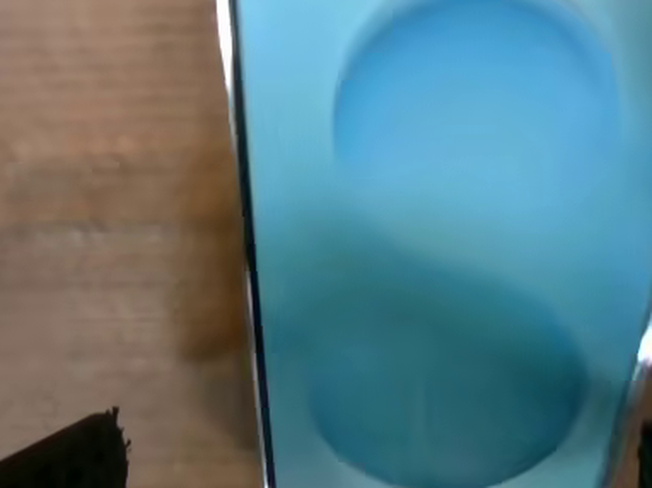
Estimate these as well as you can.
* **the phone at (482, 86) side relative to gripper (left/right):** right
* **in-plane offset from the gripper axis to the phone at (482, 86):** right by 14 mm / up by 59 mm
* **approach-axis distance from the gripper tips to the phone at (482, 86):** 11 mm
